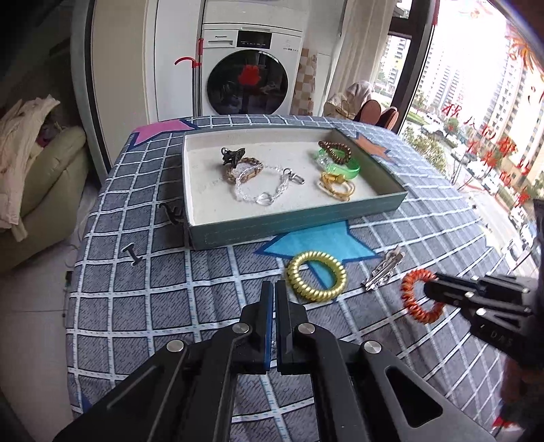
distant one of the spot at (136, 148), the spot at (249, 368) ... the spot at (136, 148)
distant one of the spot at (260, 319), the spot at (181, 245) ... the spot at (181, 245)
camera-to-spot at (120, 272) distance ... 164 mm
the spot at (181, 245) ↔ the spot at (249, 368) distance ... 157 mm
d(the spot at (136, 148), the spot at (226, 229)) ... 294 mm
